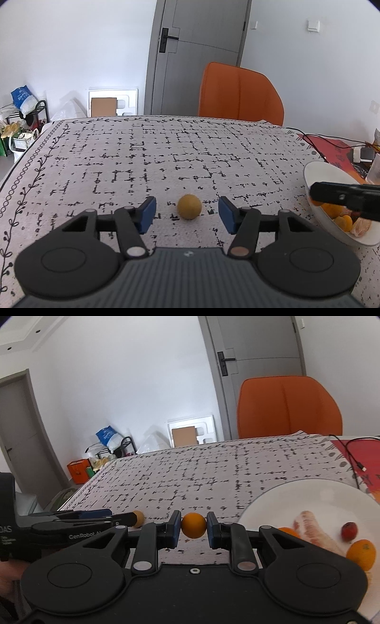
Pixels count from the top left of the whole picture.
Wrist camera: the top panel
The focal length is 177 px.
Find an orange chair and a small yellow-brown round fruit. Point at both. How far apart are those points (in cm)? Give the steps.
Orange chair: at (240, 91), depth: about 74.5 cm
Small yellow-brown round fruit: at (189, 206), depth: about 18.0 cm
Gap across the image: about 42.7 cm
Depth gap = 74.5 - 18.0 = 56.5 cm
Distance = sqrt(gap across the image^2 + depth gap^2) = sqrt(42.7^2 + 56.5^2) = 70.8 cm
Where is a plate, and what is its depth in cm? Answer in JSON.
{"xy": [325, 173], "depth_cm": 27.0}
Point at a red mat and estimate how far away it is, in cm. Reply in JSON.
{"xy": [333, 148], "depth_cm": 50.8}
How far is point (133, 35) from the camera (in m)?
1.180
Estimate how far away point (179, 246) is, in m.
0.157
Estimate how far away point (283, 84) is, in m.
1.059
